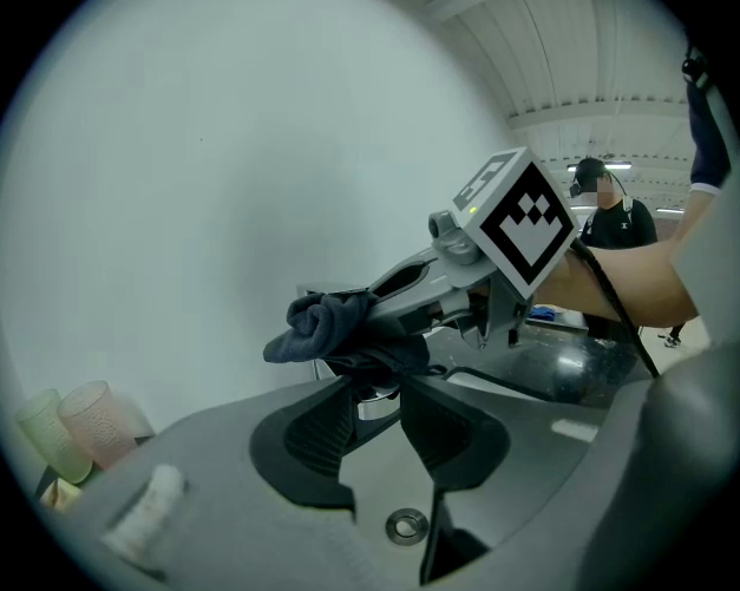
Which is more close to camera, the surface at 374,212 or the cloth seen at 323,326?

The cloth seen at 323,326.

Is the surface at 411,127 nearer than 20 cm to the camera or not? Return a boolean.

False

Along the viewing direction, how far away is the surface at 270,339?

Approximately 21.9 cm.

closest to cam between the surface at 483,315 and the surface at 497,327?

The surface at 497,327.

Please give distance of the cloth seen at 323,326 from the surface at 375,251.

Approximately 22.6 cm.

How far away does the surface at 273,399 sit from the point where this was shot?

Approximately 7.2 cm.

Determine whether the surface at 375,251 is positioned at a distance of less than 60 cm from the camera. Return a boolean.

True

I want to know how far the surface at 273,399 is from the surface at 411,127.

Approximately 56.6 cm.

